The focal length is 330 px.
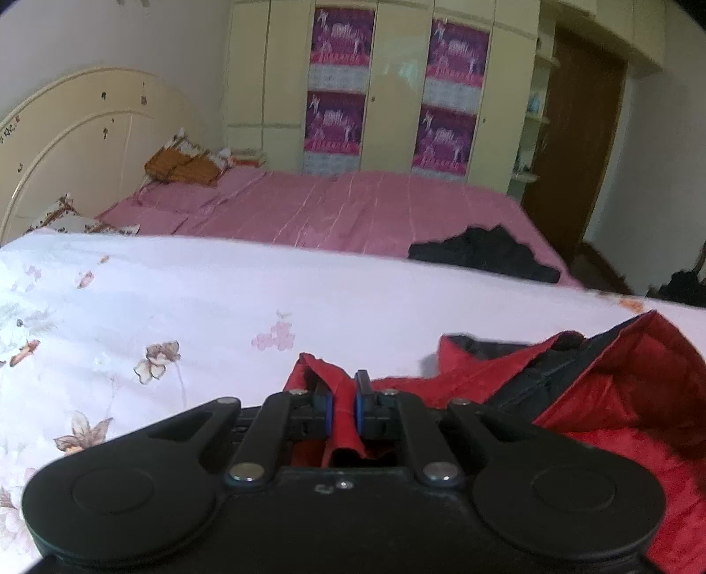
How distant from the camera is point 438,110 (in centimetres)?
178.5

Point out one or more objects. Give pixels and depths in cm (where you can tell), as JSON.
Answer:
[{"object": "white floral bedspread", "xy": [177, 300], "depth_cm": 32.1}, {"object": "red quilted jacket", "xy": [627, 398]}, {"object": "cream headboard", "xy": [66, 146]}, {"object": "dark garment", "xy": [481, 252], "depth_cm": 87.6}, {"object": "pink bed", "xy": [344, 208], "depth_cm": 121.7}, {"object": "brown door", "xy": [578, 146], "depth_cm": 203.5}]

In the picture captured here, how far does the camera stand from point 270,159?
6.758 ft

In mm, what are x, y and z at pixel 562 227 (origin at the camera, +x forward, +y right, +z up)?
(2470, 1984, 664)

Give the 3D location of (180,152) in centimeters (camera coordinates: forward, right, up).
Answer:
(132.2, -79.0, 71.2)

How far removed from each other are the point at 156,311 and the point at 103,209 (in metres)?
1.095

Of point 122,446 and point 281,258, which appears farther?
point 281,258

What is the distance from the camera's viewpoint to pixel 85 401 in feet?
0.673

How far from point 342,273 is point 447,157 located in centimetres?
194.0

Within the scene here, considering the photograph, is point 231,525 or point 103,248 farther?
point 103,248

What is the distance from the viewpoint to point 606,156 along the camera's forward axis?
2.018 metres

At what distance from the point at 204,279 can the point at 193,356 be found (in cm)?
11.7

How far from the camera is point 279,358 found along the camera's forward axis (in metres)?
0.277

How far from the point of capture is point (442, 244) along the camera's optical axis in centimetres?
88.6

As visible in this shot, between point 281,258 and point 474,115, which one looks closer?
point 281,258

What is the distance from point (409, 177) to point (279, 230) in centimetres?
90.5

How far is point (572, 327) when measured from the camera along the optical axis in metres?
0.351

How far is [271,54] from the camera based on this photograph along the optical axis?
1.627m
